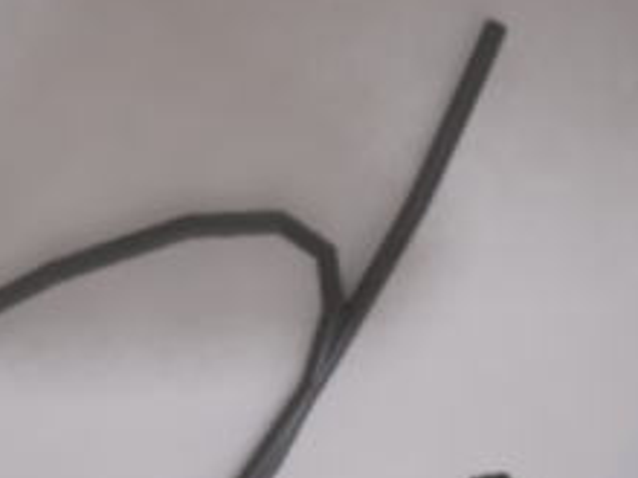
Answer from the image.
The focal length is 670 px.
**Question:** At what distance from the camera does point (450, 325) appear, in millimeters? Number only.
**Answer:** 194

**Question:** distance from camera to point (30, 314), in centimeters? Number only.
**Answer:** 17.9

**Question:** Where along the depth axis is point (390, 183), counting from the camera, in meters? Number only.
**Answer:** 0.185

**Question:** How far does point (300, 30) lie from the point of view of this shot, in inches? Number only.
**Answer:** 6.9

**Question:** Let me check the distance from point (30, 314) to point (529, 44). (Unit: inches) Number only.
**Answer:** 6.4

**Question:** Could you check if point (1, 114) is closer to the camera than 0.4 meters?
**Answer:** yes

